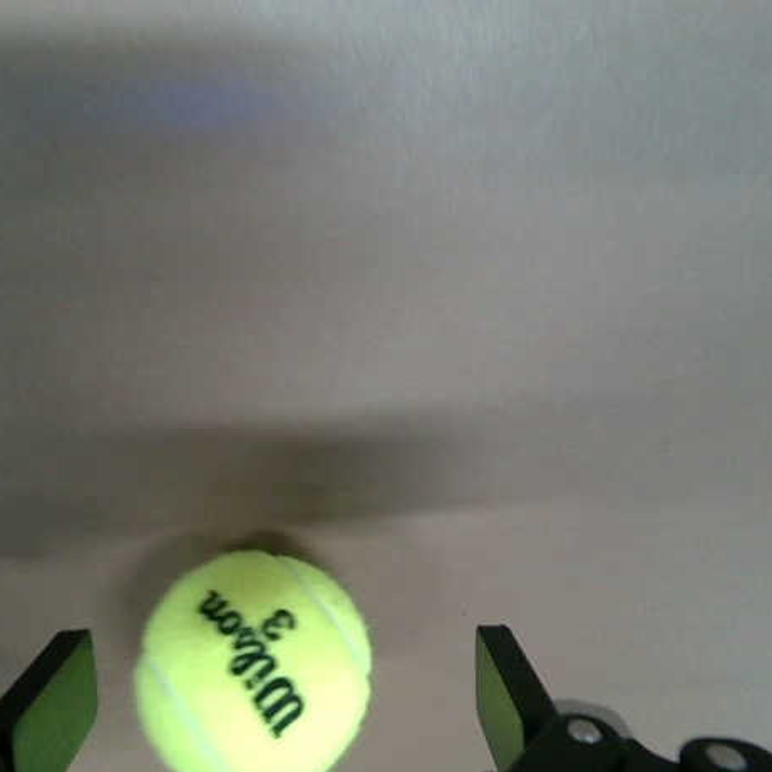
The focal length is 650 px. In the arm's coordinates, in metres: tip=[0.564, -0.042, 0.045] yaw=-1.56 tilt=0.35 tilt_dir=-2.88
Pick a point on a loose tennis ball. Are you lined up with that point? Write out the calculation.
Loose tennis ball: pixel (257, 674)
Going straight down, the gripper lands at: (284, 609)
Gap right in the image ≈ -0.008 m
Gap up in the image ≈ -0.009 m
Image right, in the arm's axes = (cos(yaw), sin(yaw)) = (cos(-1.56), sin(-1.56)) = (0.011, -1.000)
Image up, in the arm's axes = (-sin(yaw), cos(yaw)) = (1.000, 0.011)
Move = gap right × image right + gap up × image up = -0.008 × (0.011, -1.000) + (-0.009) × (1.000, 0.011) = (-0.009, 0.008) m
New position = tip + move = (0.564, -0.042) + (-0.009, 0.008) = (0.555, -0.034) m
Length of the move = √((-0.009)² + 0.008²) = 0.012 m
Lined up (within 0.02 m)? 0.012 < 0.02, so yes
